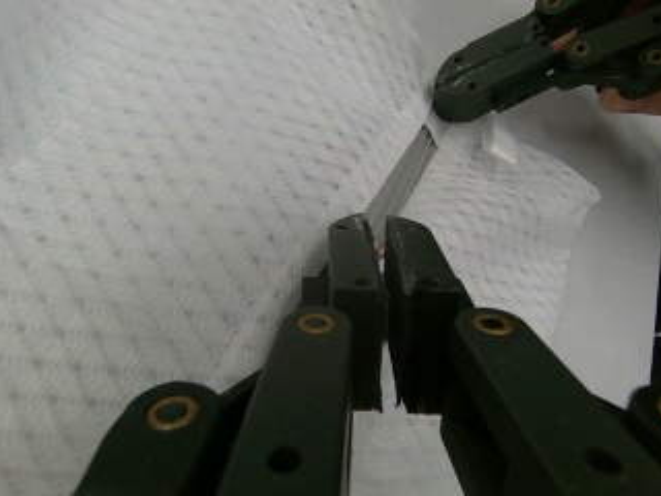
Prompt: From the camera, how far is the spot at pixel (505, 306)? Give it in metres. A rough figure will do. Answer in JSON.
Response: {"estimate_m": 0.17}

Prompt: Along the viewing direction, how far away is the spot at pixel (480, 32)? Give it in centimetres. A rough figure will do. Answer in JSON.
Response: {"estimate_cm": 21}

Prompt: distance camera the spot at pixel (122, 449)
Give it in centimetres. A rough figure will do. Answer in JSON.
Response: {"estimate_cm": 5}

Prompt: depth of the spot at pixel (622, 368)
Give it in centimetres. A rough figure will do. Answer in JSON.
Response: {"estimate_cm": 21}

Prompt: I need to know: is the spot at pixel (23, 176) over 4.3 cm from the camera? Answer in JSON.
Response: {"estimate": true}

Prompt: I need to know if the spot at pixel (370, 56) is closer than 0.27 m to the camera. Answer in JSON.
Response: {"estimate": true}

